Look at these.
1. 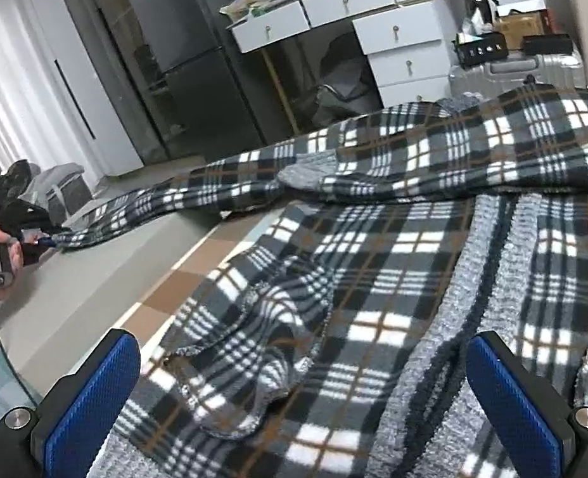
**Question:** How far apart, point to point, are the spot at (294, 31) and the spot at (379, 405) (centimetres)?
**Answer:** 153.8 centimeters.

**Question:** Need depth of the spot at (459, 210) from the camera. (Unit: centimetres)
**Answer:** 32.4 centimeters.

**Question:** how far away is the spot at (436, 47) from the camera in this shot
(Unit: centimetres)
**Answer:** 122.4 centimeters.

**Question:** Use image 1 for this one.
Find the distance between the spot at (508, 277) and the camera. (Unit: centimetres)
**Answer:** 23.6 centimeters.

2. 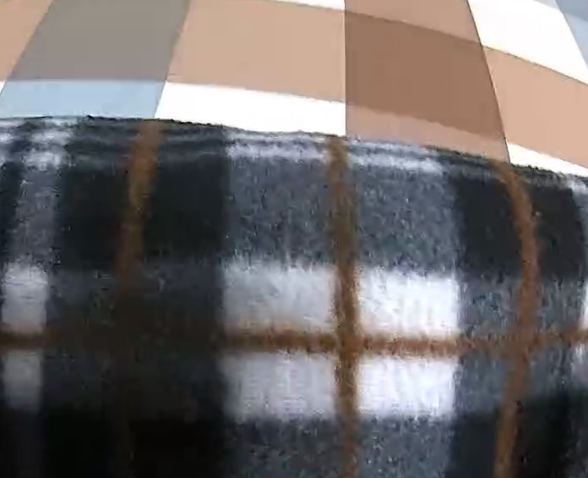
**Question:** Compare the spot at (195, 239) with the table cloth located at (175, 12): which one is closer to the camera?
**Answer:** The spot at (195, 239).

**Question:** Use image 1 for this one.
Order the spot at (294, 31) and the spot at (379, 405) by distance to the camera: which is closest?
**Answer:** The spot at (379, 405).

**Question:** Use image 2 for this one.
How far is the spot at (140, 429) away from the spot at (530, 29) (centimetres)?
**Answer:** 26.2 centimeters.

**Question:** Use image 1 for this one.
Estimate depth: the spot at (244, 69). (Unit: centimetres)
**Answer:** 173.5 centimeters.

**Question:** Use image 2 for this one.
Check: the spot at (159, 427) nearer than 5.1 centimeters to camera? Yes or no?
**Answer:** No.

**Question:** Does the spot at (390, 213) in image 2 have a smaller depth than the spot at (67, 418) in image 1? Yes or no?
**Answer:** No.

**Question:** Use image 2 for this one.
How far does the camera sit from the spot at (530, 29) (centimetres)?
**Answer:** 24.2 centimeters.

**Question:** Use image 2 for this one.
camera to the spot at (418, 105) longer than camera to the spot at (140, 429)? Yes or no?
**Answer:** Yes.

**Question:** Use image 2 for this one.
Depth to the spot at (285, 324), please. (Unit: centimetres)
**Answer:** 8.8 centimeters.

